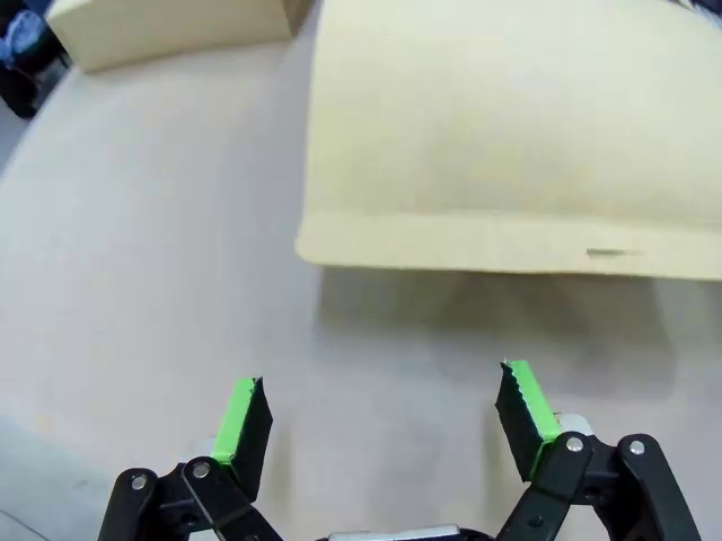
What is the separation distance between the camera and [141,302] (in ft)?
0.693

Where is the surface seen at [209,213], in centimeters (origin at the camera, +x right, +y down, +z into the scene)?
(-9.0, -3.7, 22.9)

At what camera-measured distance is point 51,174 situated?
265 millimetres

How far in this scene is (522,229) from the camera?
0.136 m

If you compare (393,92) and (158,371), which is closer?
(393,92)

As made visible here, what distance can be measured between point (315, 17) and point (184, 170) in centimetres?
17.8

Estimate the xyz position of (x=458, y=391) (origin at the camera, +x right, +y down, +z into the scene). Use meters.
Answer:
(0.045, 0.053, 0.179)

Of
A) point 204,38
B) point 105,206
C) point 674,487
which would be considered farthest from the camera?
point 204,38

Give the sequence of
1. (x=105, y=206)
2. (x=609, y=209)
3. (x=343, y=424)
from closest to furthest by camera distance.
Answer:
(x=609, y=209)
(x=343, y=424)
(x=105, y=206)

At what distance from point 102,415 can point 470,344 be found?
20.1 cm

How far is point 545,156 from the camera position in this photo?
0.457 feet

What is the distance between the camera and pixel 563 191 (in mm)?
135

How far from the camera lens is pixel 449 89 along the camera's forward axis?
0.501 feet

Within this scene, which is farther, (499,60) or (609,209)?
(499,60)

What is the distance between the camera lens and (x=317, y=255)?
0.150 metres

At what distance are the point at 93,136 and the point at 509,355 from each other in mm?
340

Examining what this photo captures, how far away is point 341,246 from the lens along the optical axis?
149mm

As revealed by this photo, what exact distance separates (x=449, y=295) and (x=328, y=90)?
0.111 m

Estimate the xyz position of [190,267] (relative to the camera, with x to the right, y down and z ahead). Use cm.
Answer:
(-9.6, -0.5, 21.7)

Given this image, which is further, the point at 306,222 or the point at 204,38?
the point at 204,38

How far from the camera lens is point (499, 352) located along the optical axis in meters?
0.184

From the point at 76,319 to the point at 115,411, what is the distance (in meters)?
0.068
